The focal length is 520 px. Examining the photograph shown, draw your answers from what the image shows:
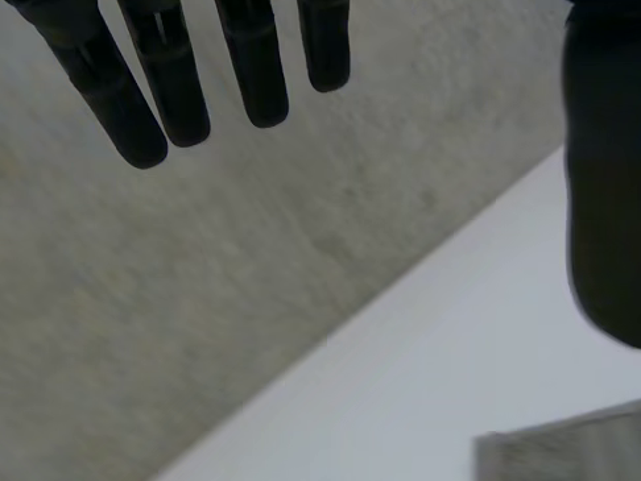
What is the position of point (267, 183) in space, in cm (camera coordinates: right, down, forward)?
(-7.2, -7.7, 70.4)

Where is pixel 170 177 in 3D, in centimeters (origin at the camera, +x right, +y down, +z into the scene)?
(-18.8, -8.0, 65.4)

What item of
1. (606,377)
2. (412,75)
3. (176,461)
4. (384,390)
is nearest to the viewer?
(606,377)

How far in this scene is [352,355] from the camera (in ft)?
2.062

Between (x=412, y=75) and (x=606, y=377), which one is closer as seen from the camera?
(x=606, y=377)

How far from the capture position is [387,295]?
2.427 feet

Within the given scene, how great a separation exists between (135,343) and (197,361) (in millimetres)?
79

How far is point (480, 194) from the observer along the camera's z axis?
2.784 feet

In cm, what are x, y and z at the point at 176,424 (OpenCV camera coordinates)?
(-17.9, 22.9, 64.0)

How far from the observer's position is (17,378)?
0.577 metres

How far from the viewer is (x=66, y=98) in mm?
610

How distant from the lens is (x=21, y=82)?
0.592 m

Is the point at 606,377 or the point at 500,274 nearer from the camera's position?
the point at 606,377

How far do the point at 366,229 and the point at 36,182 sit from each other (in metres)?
0.429

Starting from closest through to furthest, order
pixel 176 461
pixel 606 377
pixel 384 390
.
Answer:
pixel 606 377 < pixel 384 390 < pixel 176 461

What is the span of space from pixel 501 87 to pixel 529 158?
0.132 m

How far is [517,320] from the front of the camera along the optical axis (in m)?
0.488

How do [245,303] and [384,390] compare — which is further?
[245,303]

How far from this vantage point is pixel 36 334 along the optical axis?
586 millimetres

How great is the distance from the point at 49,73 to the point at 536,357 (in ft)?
1.971

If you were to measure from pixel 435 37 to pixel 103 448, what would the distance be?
75.5cm

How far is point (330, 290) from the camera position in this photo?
0.733m

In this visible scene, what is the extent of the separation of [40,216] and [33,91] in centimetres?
14.4
